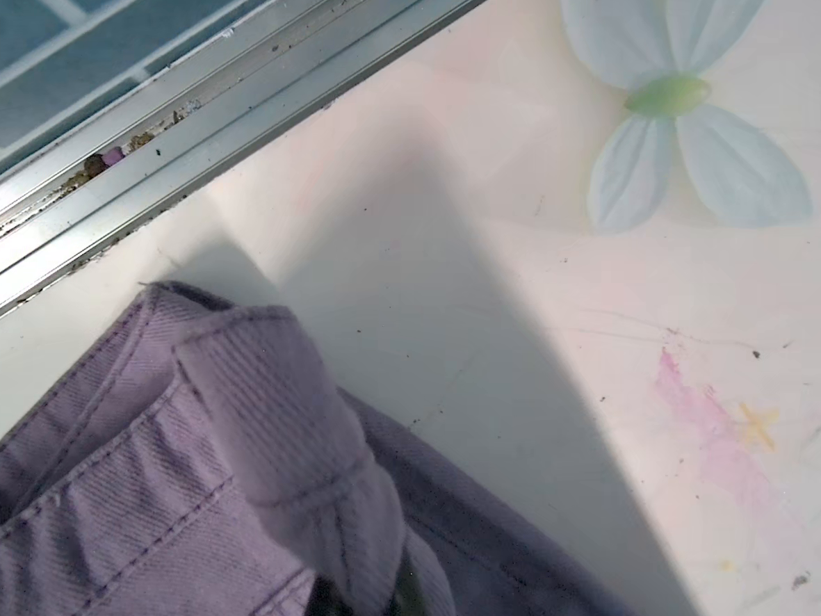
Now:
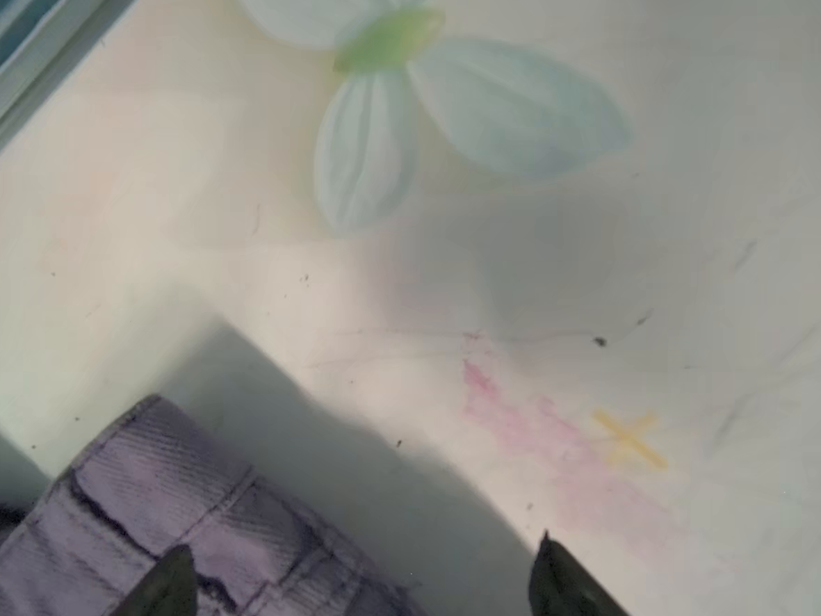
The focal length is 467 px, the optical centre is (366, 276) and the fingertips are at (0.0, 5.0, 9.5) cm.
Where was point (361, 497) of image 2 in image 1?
[567, 433]
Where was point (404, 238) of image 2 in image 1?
[643, 248]
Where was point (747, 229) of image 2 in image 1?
out of view
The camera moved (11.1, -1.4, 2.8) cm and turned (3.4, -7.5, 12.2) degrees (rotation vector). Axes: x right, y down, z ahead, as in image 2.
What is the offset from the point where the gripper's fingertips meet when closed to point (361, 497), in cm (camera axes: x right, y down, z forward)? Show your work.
Same point in image 1: (567, 433)
Lens distortion: small
With the camera's turn undone = (567, 433) rotated by (-3.4, 7.5, -12.2) degrees = (685, 420)
Disparity in x = 685 − 361 = 324 px
Pixels from centre = 685 − 366 = 319 px
Depth = (focal length × move right − pixels from centre × move ahead) ÷ disparity = (467 × 11.1 − 319 × 2.8) ÷ 324 = (5183.7 − 893.2) ÷ 324 = 4290.5 ÷ 324 = 13.2 cm
Right of the camera ≈ -0.1 cm
Down from the camera ≈ 5.8 cm
Offset = (right, down, depth) − fingertips = (-0.1, 5.8, 13.2) − (0.0, 5.0, 9.5) = (-0.1, 0.8, 3.7) cm
Between the fingers? no
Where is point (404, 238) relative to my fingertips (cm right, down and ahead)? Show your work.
Same point in image 1: (643, 248)
Lens distortion: small
With the camera's turn undone = (643, 248) rotated by (-3.4, 7.5, -12.2) degrees = (720, 205)
Disparity in x = 720 − 404 = 316 px
Pixels from centre = 720 − 366 = 354 px
Depth = (focal length × move right − pixels from centre × move ahead) ÷ disparity = (467 × 11.1 − 354 × 2.8) ÷ 316 = (5183.7 − 991.2) ÷ 316 = 4192.5 ÷ 316 = 13.3 cm
Right of the camera = (x − centre x) × depth ÷ focal length = (404 − 366) × 13.3 ÷ 467 = 1.1 cm
Down from the camera = (y − centre y) × depth ÷ focal length = (238 − 276) × 13.3 ÷ 467 = -1.1 cm
Offset = (right, down, depth) − fingertips = (1.1, -1.1, 13.3) − (0.0, 5.0, 9.5) = (1.1, -6.1, 3.8) cm
Between the fingers? no
